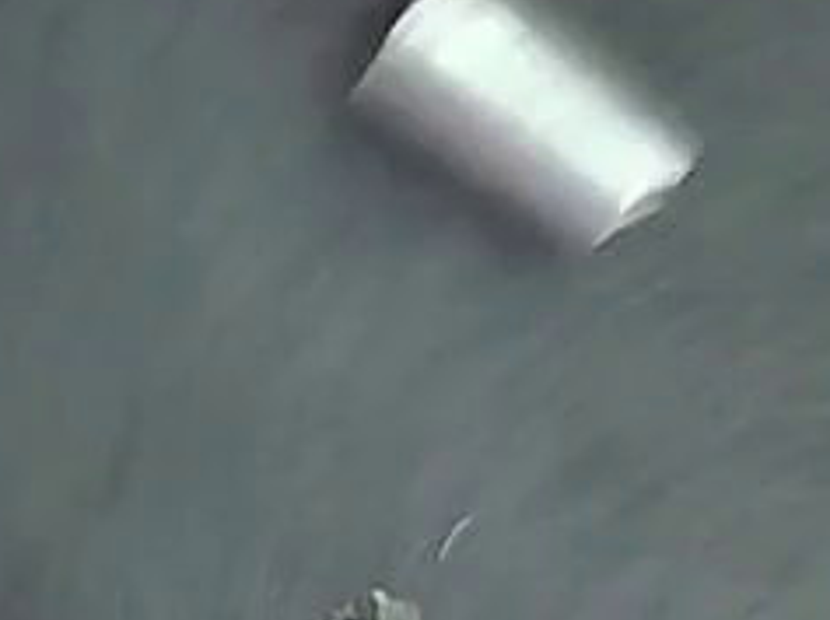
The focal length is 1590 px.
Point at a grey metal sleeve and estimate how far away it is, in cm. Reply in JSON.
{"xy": [485, 75], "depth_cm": 19.0}
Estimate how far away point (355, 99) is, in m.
0.196
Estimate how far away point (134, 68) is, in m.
0.195
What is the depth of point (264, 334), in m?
0.211
